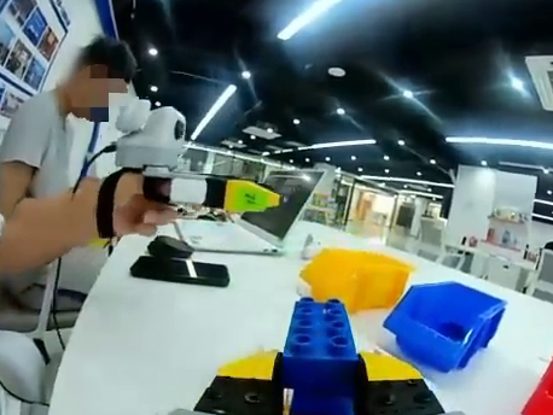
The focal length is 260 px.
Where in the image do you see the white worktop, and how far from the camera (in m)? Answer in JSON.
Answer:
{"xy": [144, 340], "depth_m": 0.206}

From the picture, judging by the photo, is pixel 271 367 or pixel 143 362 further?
pixel 143 362

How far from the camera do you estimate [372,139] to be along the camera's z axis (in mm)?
4560

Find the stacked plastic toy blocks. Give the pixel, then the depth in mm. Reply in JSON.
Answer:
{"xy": [320, 395], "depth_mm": 90}

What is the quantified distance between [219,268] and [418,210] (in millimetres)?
4830

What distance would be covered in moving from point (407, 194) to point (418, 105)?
211.2 cm

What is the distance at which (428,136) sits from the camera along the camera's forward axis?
382.4cm

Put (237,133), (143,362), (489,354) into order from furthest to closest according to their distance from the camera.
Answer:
(237,133), (489,354), (143,362)

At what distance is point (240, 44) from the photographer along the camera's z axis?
9.311 feet

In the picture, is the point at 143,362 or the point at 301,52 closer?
the point at 143,362

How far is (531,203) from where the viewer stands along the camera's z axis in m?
2.275

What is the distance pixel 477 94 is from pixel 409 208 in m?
2.675

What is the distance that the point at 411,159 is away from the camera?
459.8 centimetres

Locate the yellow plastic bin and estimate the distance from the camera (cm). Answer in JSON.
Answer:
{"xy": [355, 276], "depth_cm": 35.0}

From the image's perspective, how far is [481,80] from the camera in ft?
6.325

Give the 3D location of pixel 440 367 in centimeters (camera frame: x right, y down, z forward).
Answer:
(17.7, 17.8, 19.8)

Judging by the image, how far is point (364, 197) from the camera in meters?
4.747

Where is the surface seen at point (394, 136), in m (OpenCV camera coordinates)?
(2.152, -1.383, 4.298)

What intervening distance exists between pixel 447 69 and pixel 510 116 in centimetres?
120.5

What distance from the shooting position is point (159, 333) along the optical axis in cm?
22.6
